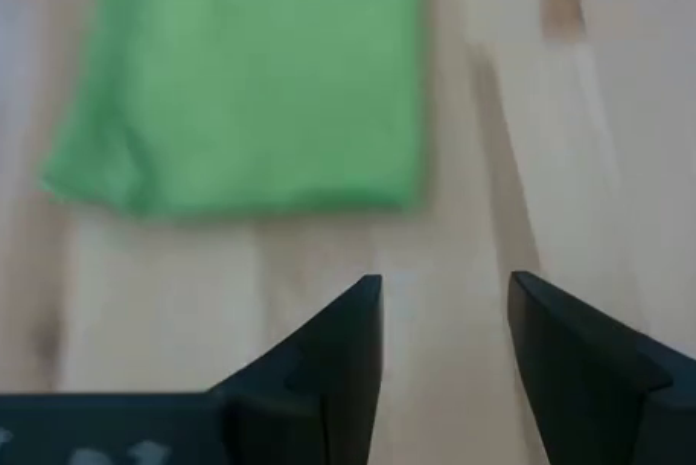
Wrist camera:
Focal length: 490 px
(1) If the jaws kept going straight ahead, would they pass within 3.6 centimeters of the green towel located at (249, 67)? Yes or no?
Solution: No
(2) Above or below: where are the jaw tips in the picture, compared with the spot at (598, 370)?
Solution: Above
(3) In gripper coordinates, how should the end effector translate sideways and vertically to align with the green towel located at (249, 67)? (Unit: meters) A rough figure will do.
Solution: 0.07 to the left, 0.04 up
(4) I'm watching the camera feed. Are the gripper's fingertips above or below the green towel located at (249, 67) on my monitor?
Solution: Below
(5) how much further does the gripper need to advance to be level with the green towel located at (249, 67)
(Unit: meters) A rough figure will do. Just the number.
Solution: 0.12
